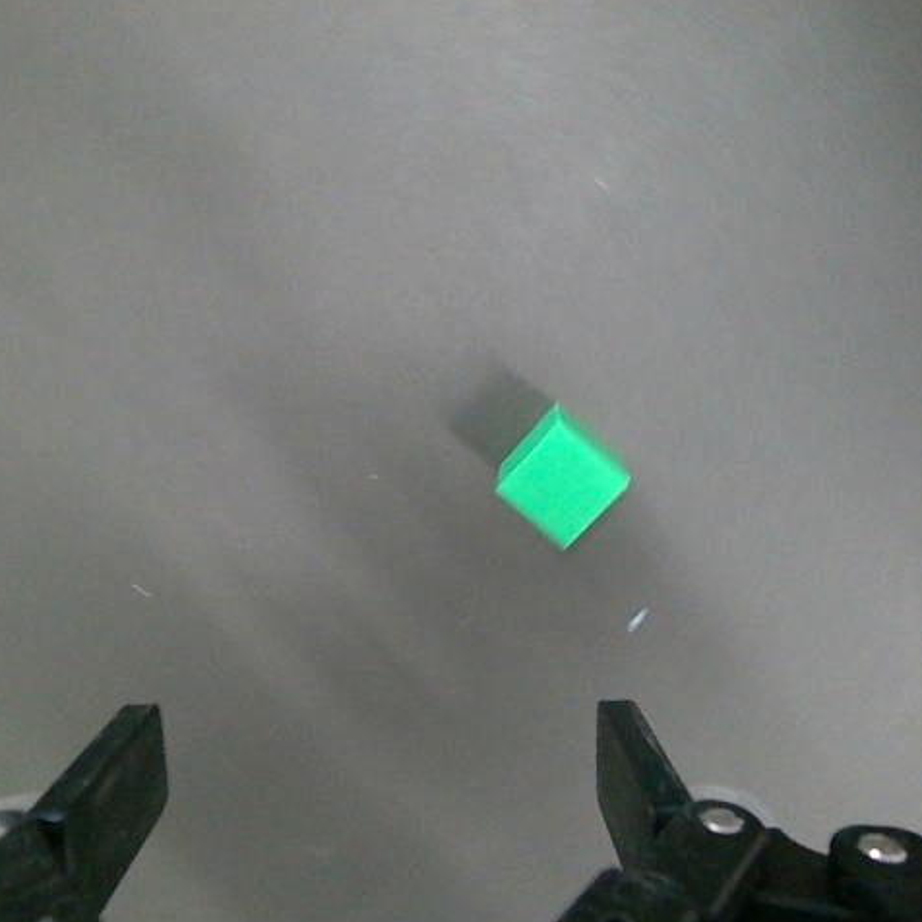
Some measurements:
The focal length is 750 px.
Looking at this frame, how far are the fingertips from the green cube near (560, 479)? About 13.8 centimeters
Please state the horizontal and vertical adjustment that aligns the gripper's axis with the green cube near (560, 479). 5.8 centimeters right; 4.9 centimeters up
